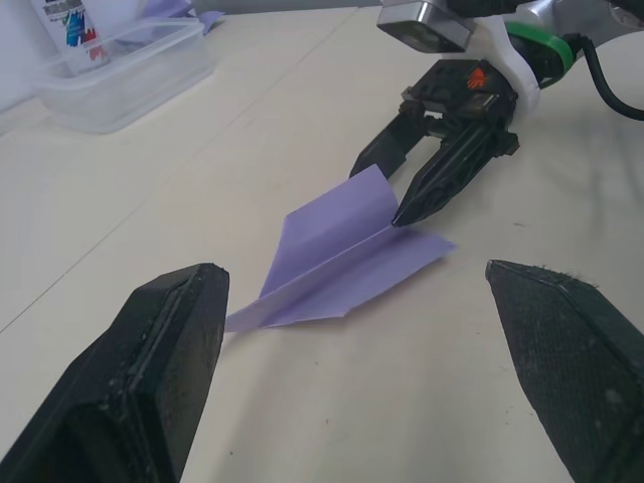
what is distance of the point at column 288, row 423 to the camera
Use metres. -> 0.175
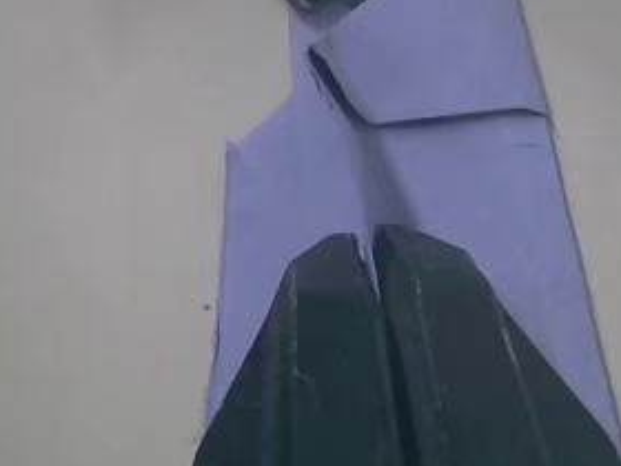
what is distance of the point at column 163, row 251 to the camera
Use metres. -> 0.122
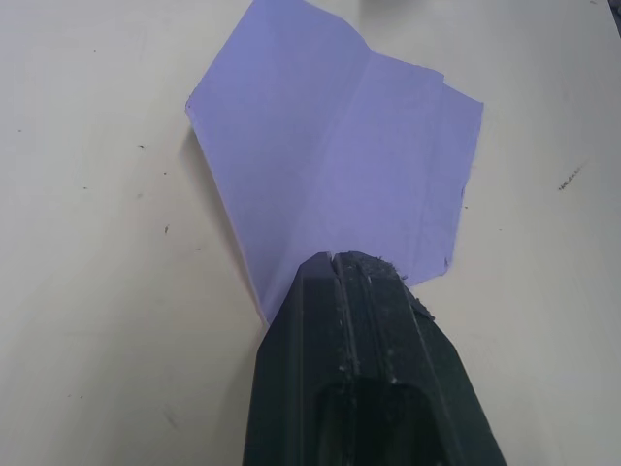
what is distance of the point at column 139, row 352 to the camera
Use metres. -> 0.084
